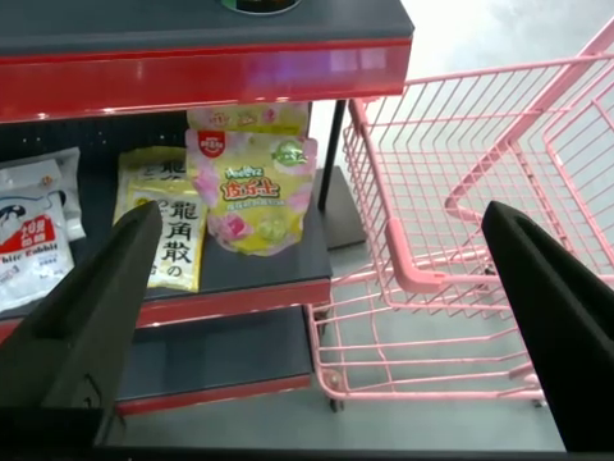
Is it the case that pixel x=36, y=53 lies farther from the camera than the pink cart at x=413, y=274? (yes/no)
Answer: No
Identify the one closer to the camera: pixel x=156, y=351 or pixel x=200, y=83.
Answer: Pixel x=200, y=83
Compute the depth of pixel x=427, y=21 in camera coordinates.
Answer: 2006 mm
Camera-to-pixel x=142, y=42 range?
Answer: 267 mm
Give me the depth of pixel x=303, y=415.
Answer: 1018 mm
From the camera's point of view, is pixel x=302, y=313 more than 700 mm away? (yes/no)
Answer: Yes
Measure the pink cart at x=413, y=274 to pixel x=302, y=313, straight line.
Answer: 635 mm
